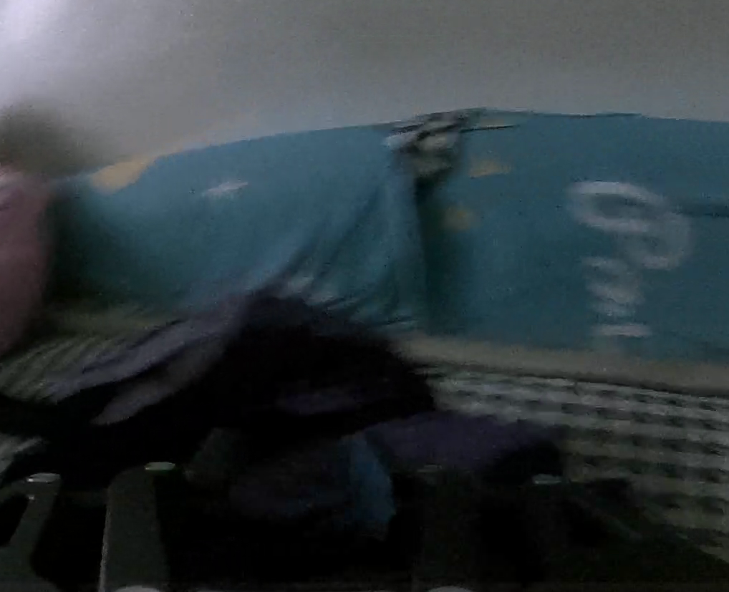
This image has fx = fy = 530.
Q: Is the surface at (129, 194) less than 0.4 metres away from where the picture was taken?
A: No.
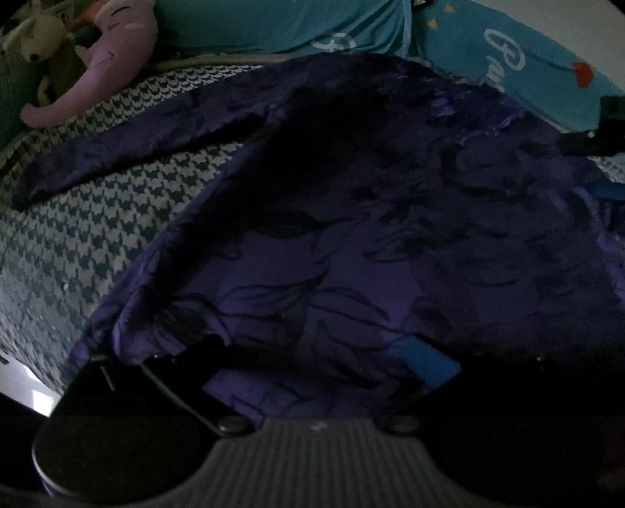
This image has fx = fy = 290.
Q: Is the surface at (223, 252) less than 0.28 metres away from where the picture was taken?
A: Yes.
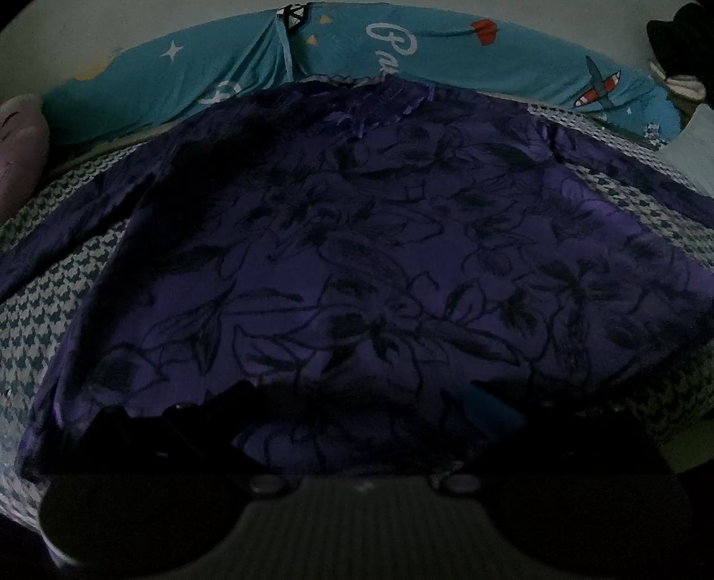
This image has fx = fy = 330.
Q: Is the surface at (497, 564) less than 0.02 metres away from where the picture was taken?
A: No.
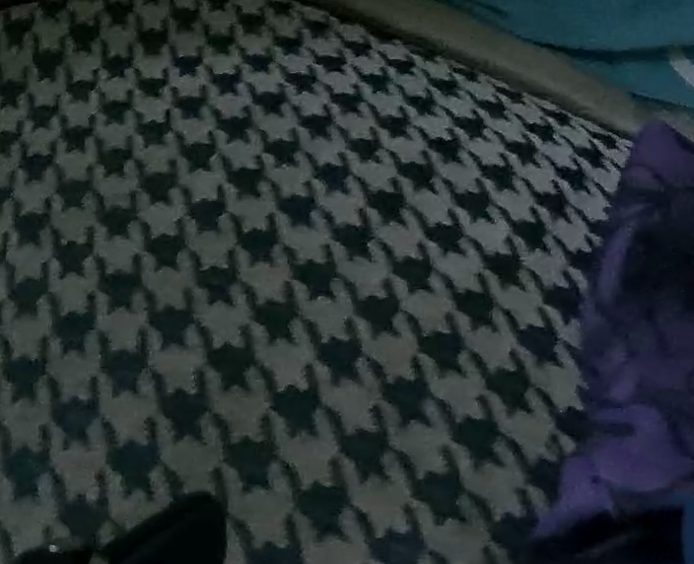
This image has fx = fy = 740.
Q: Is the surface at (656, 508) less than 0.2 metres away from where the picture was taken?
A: Yes.
